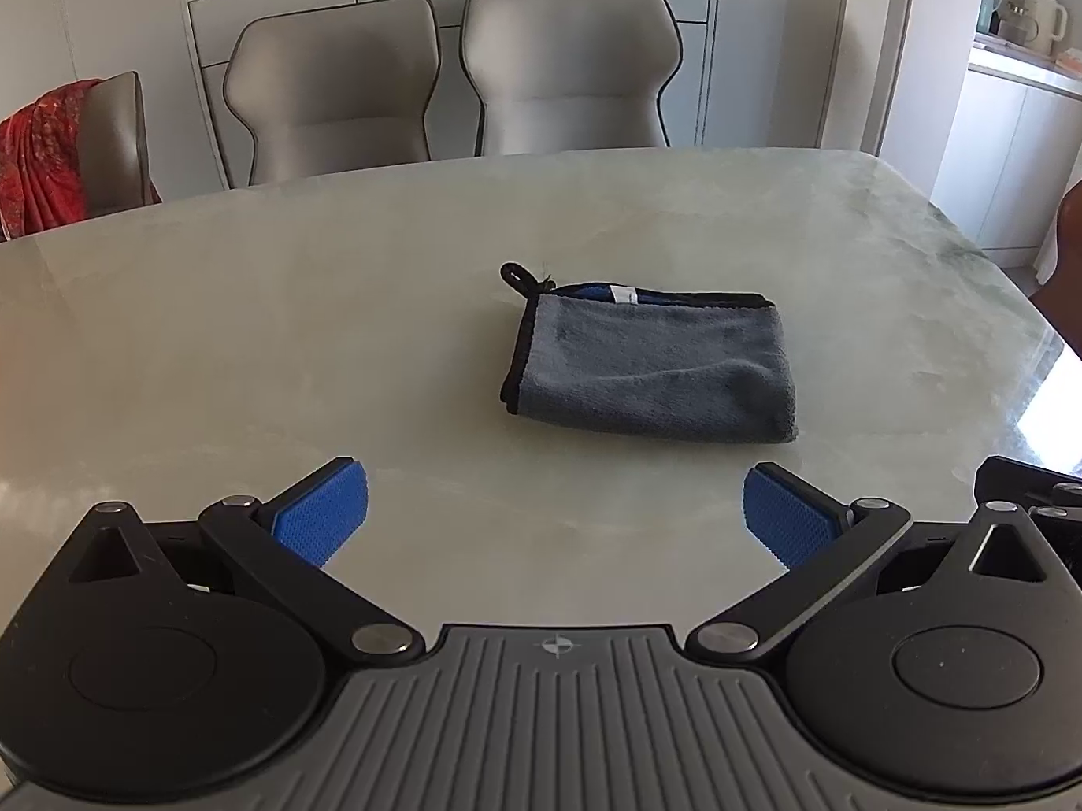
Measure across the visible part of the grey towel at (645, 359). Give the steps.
Physical span ≈ 19.4 cm
Edge pixels: (515, 343), (791, 377)
Apparent span = √((791 - 515)² + (377 - 343)²) = 278 px
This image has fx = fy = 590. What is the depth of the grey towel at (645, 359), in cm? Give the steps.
Depth = focal length × physical span / apparent span = 590 × 19.4 / 278 = 41.2 cm
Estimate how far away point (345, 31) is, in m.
1.039
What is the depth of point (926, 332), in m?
0.455
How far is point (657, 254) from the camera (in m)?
0.541
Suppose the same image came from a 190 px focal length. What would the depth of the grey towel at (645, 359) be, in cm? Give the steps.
Depth = focal length × physical span / apparent span = 190 × 19.4 / 278 = 13.3 cm
